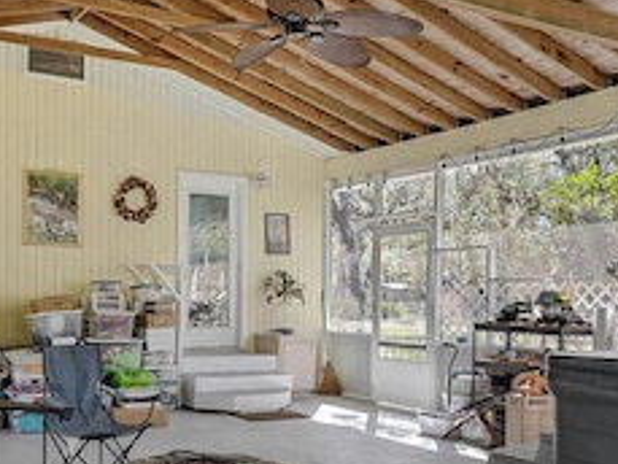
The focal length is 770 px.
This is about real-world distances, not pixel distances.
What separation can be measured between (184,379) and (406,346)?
2387 millimetres

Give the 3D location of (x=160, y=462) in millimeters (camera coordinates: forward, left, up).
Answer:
(3811, 776, -1190)

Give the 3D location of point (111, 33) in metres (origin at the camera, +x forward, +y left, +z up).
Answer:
(7.92, 2.07, 2.02)

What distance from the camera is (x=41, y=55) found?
7.77m

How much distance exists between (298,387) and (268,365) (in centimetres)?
78

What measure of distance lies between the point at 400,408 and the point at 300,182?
119 inches

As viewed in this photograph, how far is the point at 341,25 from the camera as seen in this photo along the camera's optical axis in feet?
14.3

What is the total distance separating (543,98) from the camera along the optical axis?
7.21 metres

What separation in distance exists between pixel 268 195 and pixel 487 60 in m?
3.33

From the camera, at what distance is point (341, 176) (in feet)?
31.1

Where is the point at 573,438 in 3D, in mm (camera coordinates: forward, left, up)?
(4363, -1393, -1136)

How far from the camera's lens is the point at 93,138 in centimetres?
804

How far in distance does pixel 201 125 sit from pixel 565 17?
14.5 feet

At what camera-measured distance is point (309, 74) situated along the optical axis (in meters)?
7.98

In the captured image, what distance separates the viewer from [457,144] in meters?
7.96

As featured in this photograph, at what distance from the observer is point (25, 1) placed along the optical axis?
6789 mm

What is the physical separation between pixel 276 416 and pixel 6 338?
2.80 meters

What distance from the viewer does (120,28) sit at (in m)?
7.78
